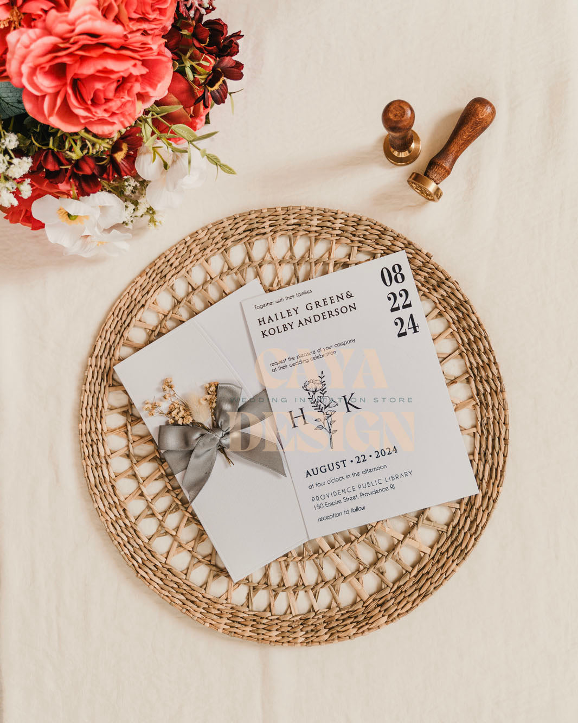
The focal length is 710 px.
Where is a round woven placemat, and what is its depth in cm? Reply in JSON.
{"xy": [321, 564], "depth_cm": 53.8}
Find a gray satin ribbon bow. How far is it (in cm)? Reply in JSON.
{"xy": [209, 442], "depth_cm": 52.7}
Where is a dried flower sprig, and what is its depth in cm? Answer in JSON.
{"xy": [185, 408], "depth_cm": 53.3}
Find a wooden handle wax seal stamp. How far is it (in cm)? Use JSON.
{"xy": [453, 148], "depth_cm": 51.4}
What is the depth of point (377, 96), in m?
0.54
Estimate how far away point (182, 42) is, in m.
0.45
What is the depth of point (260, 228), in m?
0.54
